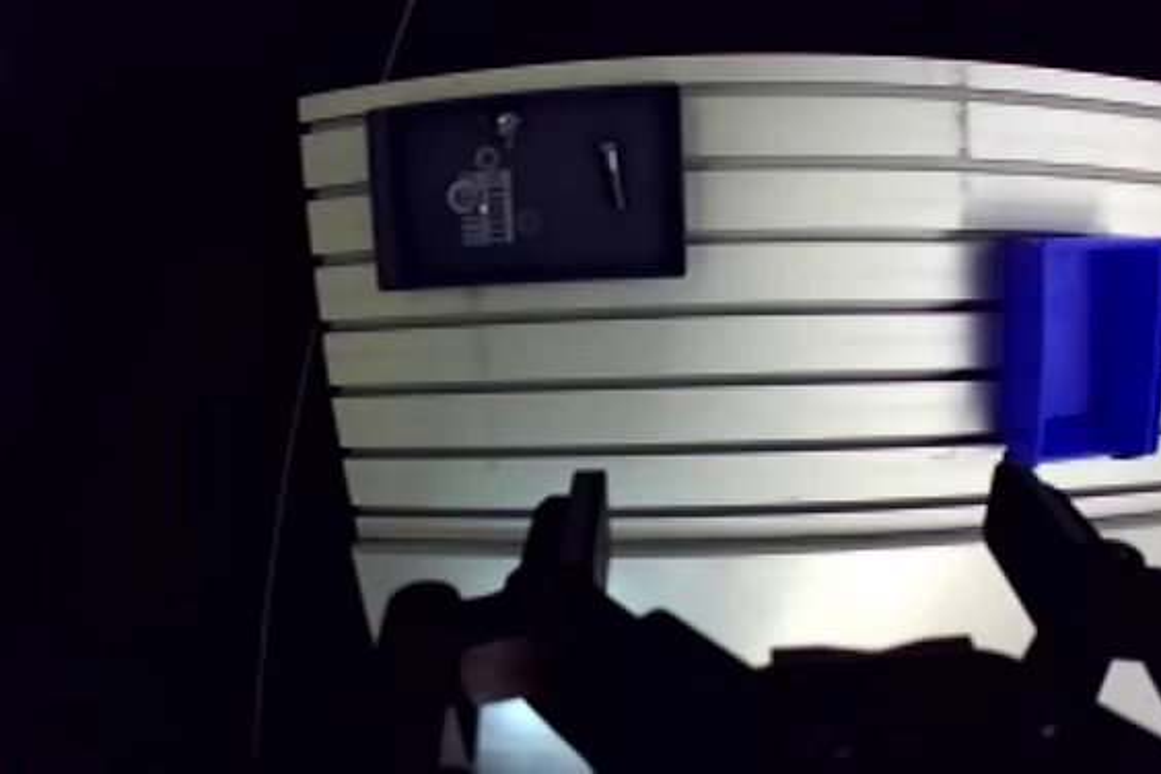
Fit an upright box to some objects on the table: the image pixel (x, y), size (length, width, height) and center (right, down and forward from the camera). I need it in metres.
black tray: [581, 184], [0.205, 0.127, 0.030], [-0.038, -0.132, 0.511] m

